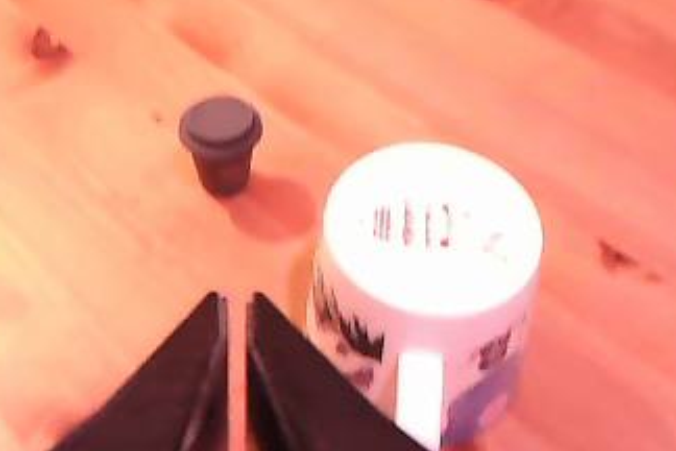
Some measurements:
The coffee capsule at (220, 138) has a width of 0.03m.
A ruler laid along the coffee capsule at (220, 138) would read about 0.05m.
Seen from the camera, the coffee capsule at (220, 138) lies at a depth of 0.40m.
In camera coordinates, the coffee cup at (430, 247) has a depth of 0.29m.
